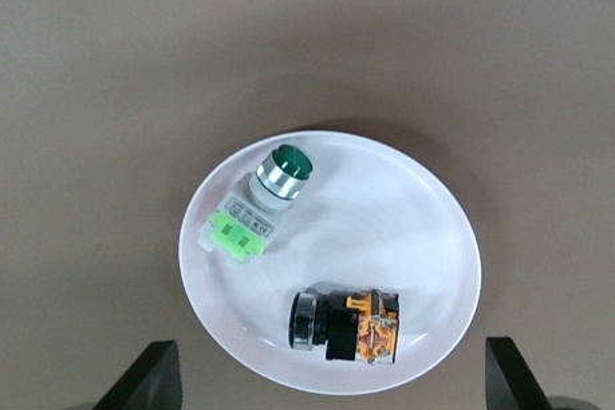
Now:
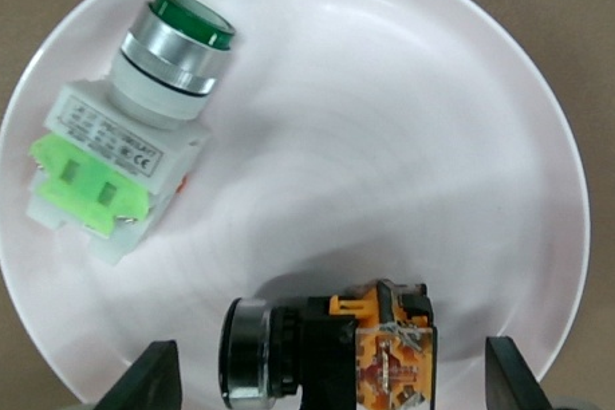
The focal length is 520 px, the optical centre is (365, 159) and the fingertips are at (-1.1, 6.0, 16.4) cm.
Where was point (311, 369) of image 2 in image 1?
[334, 333]
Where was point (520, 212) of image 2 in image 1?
[450, 262]
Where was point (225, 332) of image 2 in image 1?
[293, 310]
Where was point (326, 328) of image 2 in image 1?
[344, 314]
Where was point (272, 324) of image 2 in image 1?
[317, 308]
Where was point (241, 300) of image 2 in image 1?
[301, 293]
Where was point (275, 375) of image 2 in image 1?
[316, 334]
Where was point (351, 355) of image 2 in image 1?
[355, 329]
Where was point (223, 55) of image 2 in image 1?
[304, 181]
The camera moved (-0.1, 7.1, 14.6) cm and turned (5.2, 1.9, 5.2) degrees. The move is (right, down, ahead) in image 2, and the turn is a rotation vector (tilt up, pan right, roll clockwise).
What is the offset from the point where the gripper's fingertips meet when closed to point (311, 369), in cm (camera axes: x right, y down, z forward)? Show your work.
In image 1: (334, 333)
Lens distortion: small, but the shift is too small to rely on once the turn is undone
Estimated depth ≈ 15.9 cm
Right of the camera = (x − centre x) × depth / focal length = (311 − 365) × 15.9 / 520 = -1.7 cm
Down from the camera = (y − centre y) × depth / focal length = (369 − 159) × 15.9 / 520 = 6.4 cm
Offset = (right, down, depth) − fingertips = (-1.7, 6.4, 15.9) − (-1.1, 6.0, 16.4) = (-0.6, 0.4, -0.5) cm
Is that point where the fingertips would close? yes
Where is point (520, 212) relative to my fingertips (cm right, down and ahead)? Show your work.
In image 1: (450, 262)
Lens distortion: small
With the camera's turn undone = (450, 262) rotated by (-5.2, -1.9, -5.2) degrees = (445, 304)
Parallax in y = 304 − 212 = 92 px
Pixels from centre = 304 − 159 = 145 px
Depth = (focal length × move down − pixels from centre × move ahead) / parallax = (520 × 7.1 − 145 × 14.6) / 92 = (3692 − 2117) / 92 = 1575 / 92 = 17.1 cm
Right of the camera = (x − centre x) × depth / focal length = (520 − 365) × 17.1 / 520 = 5.1 cm
Down from the camera = (y − centre y) × depth / focal length = (212 − 159) × 17.1 / 520 = 1.7 cm
Offset = (right, down, depth) − fingertips = (5.1, 1.7, 17.1) − (-1.1, 6.0, 16.4) = (6.2, -4.3, 0.7) cm
Is that point where the fingertips would close? no
